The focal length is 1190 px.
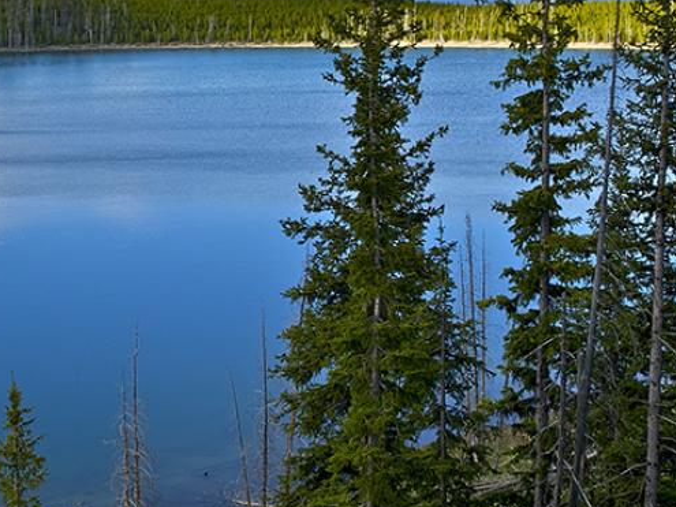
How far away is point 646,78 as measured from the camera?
18219mm

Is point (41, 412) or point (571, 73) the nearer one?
point (571, 73)

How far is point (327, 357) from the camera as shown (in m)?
20.2

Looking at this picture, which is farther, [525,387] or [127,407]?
[127,407]

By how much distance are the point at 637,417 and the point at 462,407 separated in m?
8.57

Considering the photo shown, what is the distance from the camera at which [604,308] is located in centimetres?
1442

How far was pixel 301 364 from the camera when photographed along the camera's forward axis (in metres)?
21.4

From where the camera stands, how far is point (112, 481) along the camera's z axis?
134 ft

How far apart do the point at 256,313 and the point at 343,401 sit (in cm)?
3488

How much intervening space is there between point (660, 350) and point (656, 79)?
13.1 feet

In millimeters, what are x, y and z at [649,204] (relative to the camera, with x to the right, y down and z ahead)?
(4315, -726, 17306)

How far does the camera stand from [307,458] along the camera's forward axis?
21.4 meters

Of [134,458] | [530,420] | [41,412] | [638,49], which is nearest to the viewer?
[638,49]

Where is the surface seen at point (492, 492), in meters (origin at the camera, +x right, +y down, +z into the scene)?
(2.37, 3.72, 19.64)

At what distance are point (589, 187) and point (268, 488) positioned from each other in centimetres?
2720

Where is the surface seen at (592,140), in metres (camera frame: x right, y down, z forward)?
(3.63, -1.66, 17.64)

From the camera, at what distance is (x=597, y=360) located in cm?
1585

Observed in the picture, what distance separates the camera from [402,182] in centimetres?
1947

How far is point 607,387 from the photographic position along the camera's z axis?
1749cm

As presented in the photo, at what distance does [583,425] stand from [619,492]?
6.49 m

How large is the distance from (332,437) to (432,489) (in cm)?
202

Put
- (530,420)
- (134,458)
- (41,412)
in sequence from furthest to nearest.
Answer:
1. (41,412)
2. (134,458)
3. (530,420)

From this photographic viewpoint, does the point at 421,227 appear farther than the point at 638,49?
Yes
